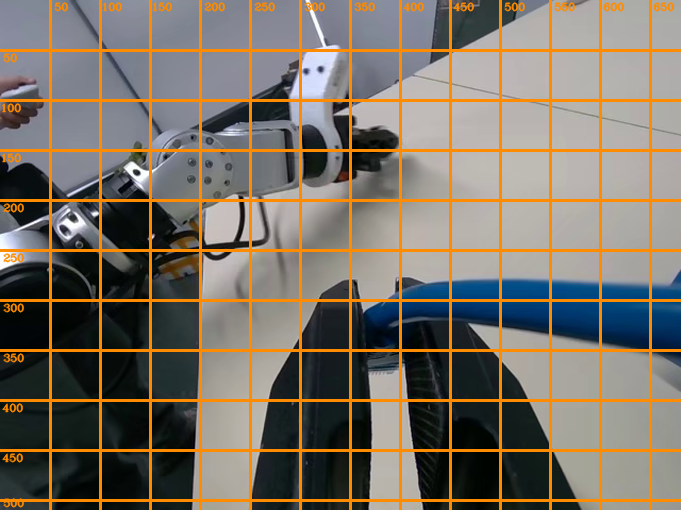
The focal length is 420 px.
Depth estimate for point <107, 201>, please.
279 millimeters

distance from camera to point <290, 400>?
62 millimeters

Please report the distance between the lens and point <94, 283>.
282 millimeters

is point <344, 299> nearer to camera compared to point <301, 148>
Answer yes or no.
yes

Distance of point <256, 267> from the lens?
396 millimeters

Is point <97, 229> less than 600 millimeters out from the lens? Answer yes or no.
yes

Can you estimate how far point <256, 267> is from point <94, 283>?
145 millimeters

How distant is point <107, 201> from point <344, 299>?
255 millimeters

